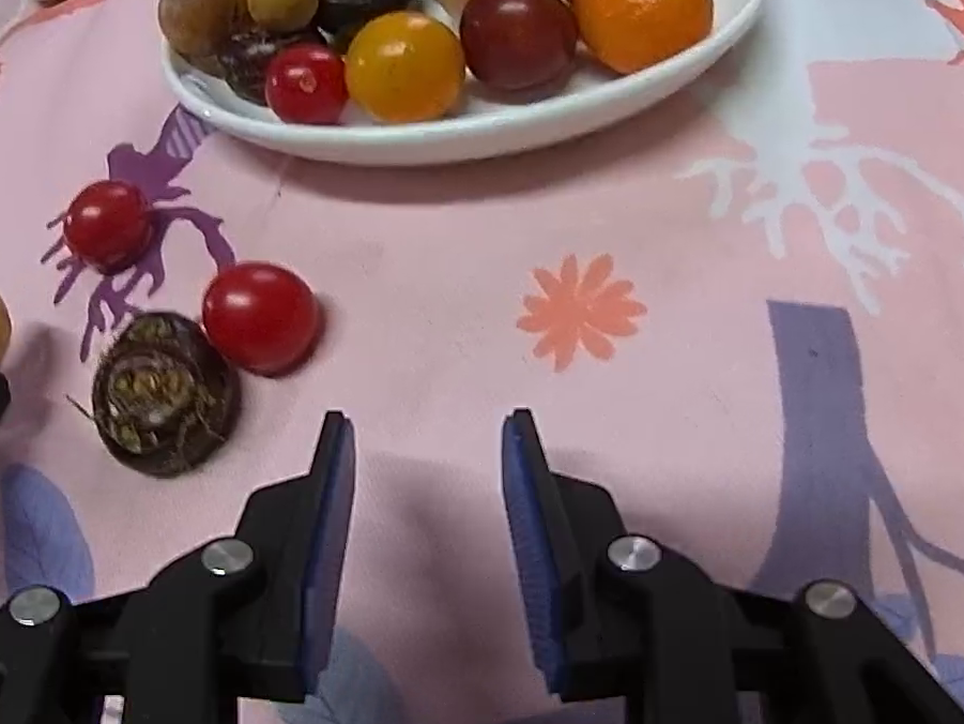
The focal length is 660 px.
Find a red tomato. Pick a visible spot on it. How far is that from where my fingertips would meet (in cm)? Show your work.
Where the fingertips would meet: pixel (438, 447), depth ≈ 12.9 cm
Red tomato: pixel (259, 307), depth ≈ 16.5 cm
Forward = object depth - fingertip depth = 16.5 - 12.9 = 3.6 cm
Right of the fingertips ≈ -4.6 cm
Down from the fingertips ≈ -2.6 cm
Distance = sqrt(forward^2 + right^2 + down^2) = sqrt(3.6^2 + (-4.6)^2 + (-2.6)^2) = 6.4 cm
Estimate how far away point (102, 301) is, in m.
0.207
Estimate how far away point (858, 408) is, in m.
0.133
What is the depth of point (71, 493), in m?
0.164
